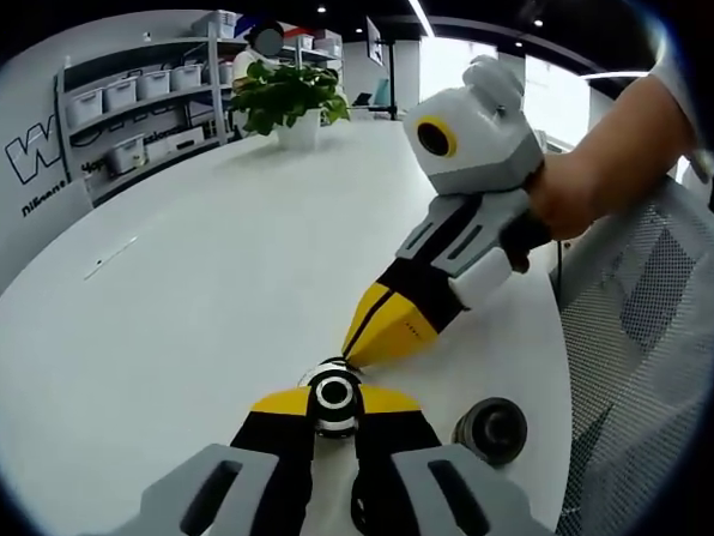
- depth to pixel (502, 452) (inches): 3.5
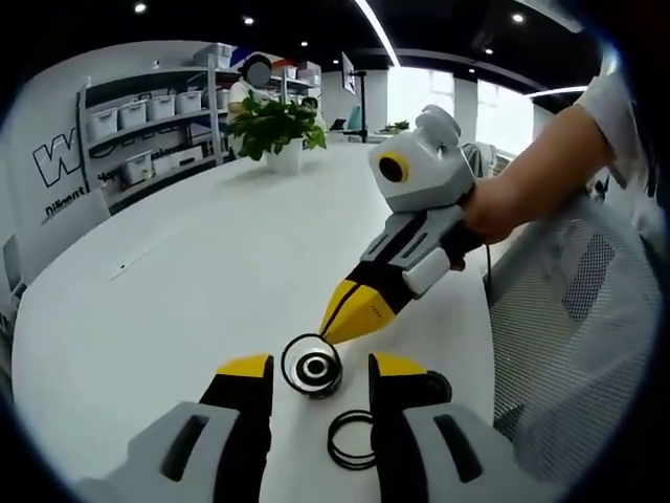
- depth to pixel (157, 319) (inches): 8.2
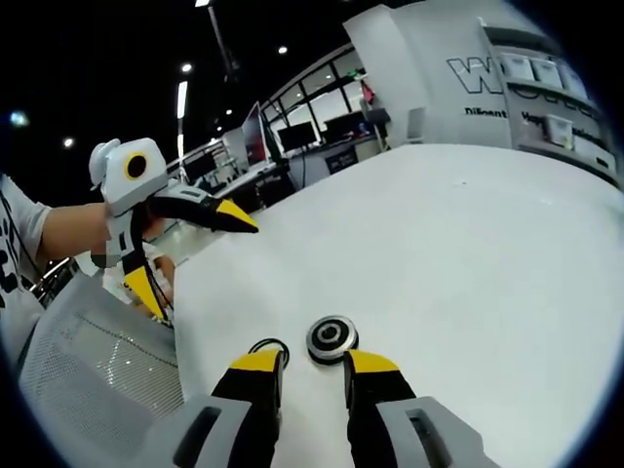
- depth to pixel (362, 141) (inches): 78.5
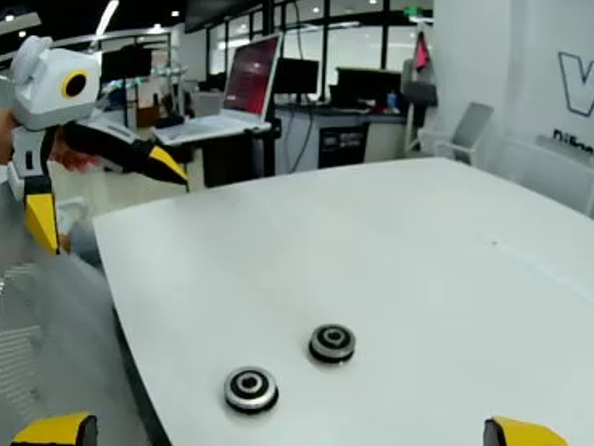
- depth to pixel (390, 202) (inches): 26.6
